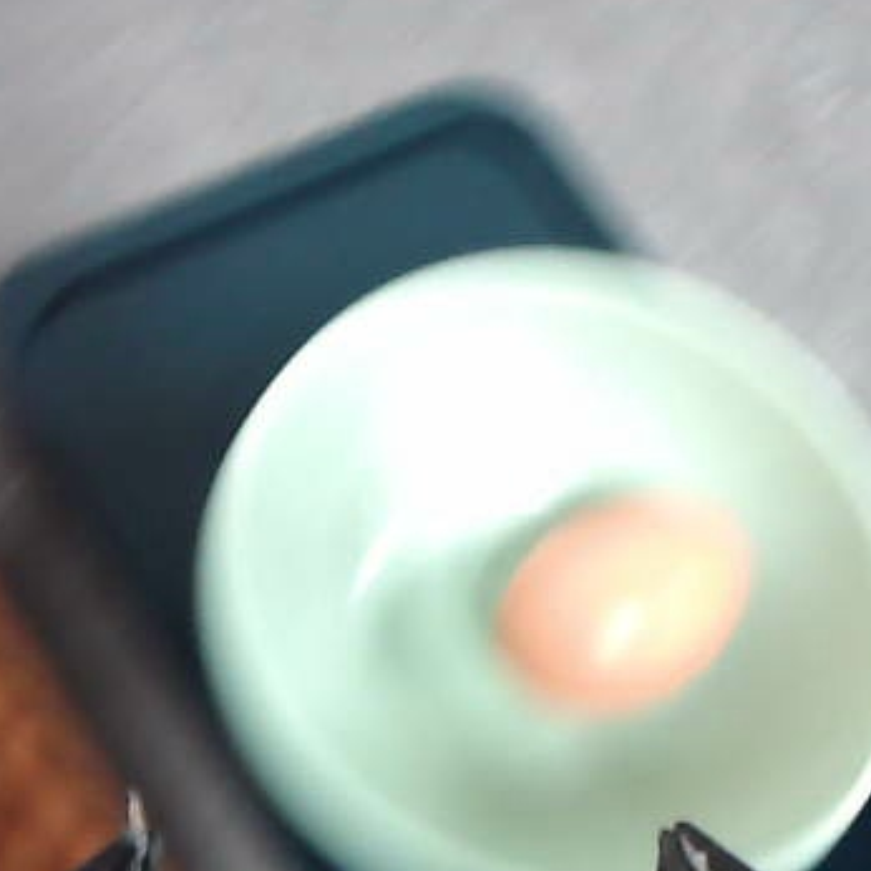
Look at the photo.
Do you know how wide the egg located at x=625, y=605 is? -> I'd estimate 6.1 cm.
please estimate depth for the egg located at x=625, y=605 -> About 26.3 cm.
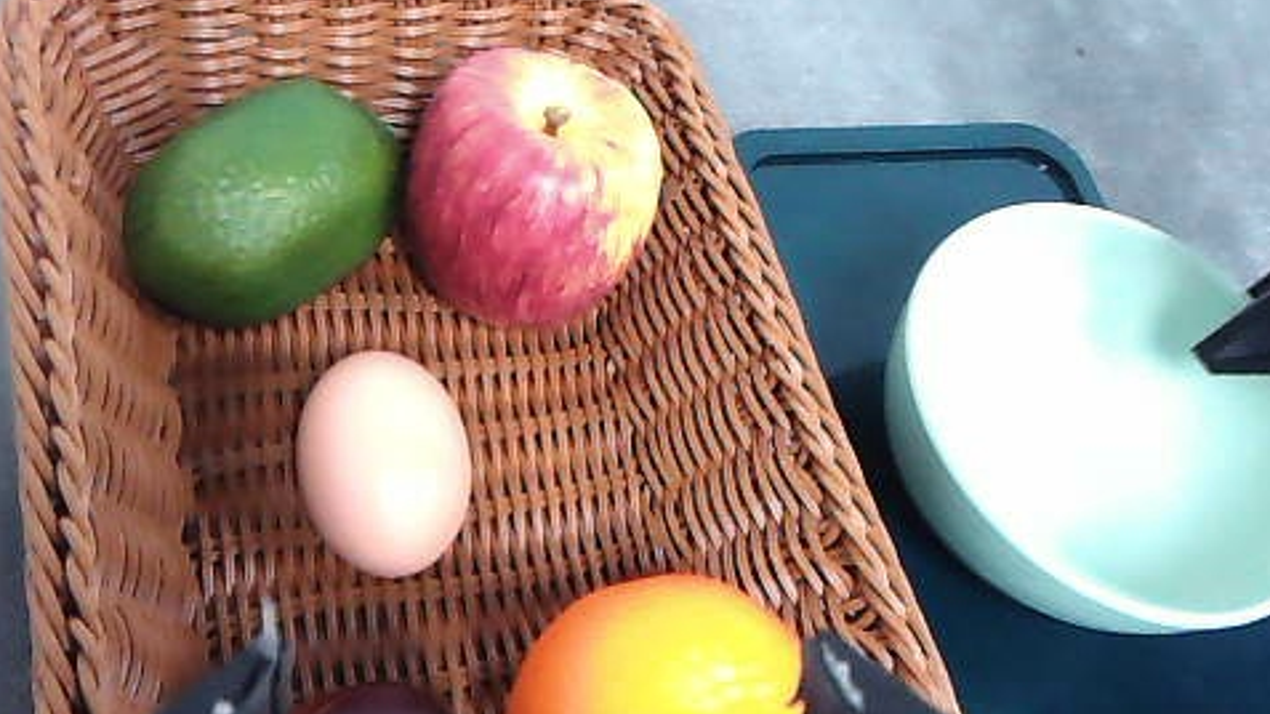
Do you know how wide the apple located at x=536, y=185 is? -> I'd estimate 6.9 cm.
please estimate depth for the apple located at x=536, y=185 -> About 31.3 cm.
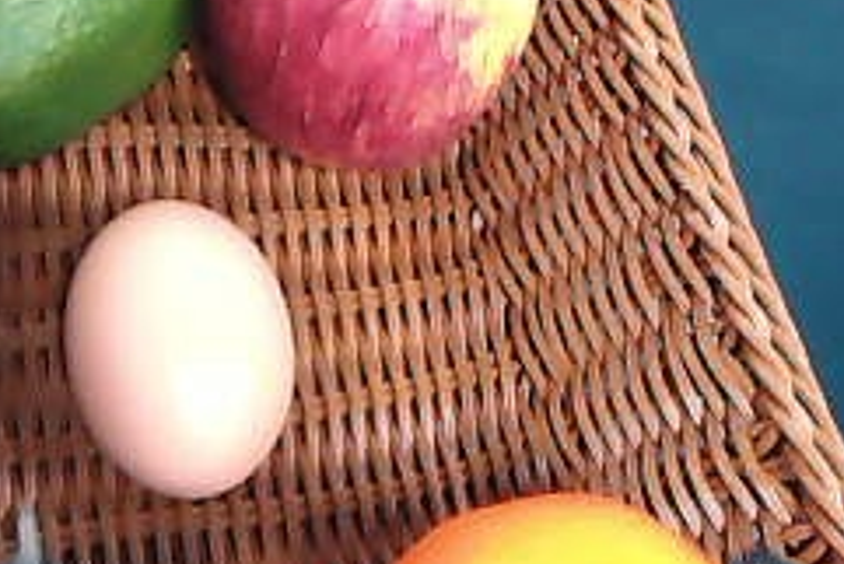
Do you know how wide the pale egg located at x=180, y=348 is? -> I'd estimate 4.3 cm.
please estimate depth for the pale egg located at x=180, y=348 -> About 29.6 cm.
